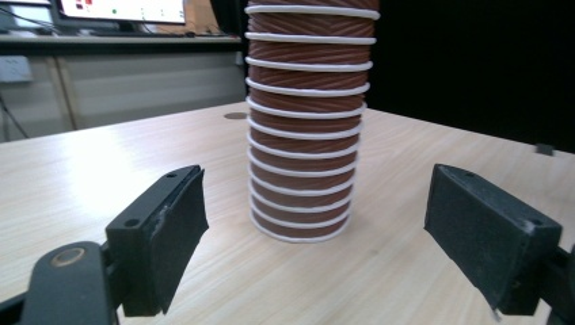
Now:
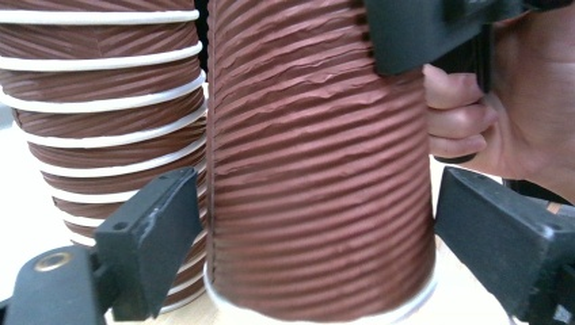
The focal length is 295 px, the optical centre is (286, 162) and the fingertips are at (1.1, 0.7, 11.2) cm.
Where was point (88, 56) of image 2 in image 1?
[323, 34]
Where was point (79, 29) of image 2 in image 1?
[323, 17]
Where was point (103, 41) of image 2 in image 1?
[333, 25]
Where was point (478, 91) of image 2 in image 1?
out of view
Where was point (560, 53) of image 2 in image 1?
out of view
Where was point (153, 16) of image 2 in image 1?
[362, 12]
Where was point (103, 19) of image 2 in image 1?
[338, 11]
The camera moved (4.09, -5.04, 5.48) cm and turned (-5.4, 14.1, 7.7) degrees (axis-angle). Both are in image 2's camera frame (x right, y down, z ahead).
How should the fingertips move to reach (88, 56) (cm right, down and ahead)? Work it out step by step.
Same point in image 1: (323, 34)
Lens distortion: small
Corrected for the turn = (323, 34) rotated by (5.4, -14.1, -7.7) degrees = (230, -1)
Shift in x = 230 - 88 = 142 px
Pixels from centre = 230 - 286 = -56 px
Depth = (focal length * move right - pixels from centre * move ahead) / shift = (295 * 4.09 - (-56) * 5.48) / 142 = (1206.55 - (-306.88)) / 142 = 1513.43 / 142 = 10.7 cm
Right of the camera = (x - centre x) * depth / focal length = (88 - 286) * 10.7 / 295 = -7.2 cm
Down from the camera = (y - centre y) * depth / focal length = (56 - 162) * 10.7 / 295 = -3.8 cm
Offset = (right, down, depth) - fingertips = (-7.2, -3.8, 10.7) - (1.1, 0.7, 11.2) = (-8.3, -4.5, -0.5) cm
Between the fingers? no
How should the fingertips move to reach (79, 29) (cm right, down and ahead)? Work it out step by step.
Same point in image 1: (323, 17)
Lens distortion: small
Corrected for the turn = (323, 17) rotated by (5.4, -14.1, -7.7) degrees = (227, -20)
Shift in x = 227 - 79 = 148 px
Pixels from centre = 227 - 286 = -59 px
Depth = (focal length * move right - pixels from centre * move ahead) / shift = (295 * 4.09 - (-59) * 5.48) / 148 = (1206.55 - (-323.32)) / 148 = 1529.87 / 148 = 10.3 cm
Right of the camera = (x - centre x) * depth / focal length = (79 - 286) * 10.3 / 295 = -7.2 cm
Down from the camera = (y - centre y) * depth / focal length = (29 - 162) * 10.3 / 295 = -4.6 cm
Offset = (right, down, depth) - fingertips = (-7.2, -4.6, 10.3) - (1.1, 0.7, 11.2) = (-8.3, -5.3, -0.9) cm
Between the fingers? no
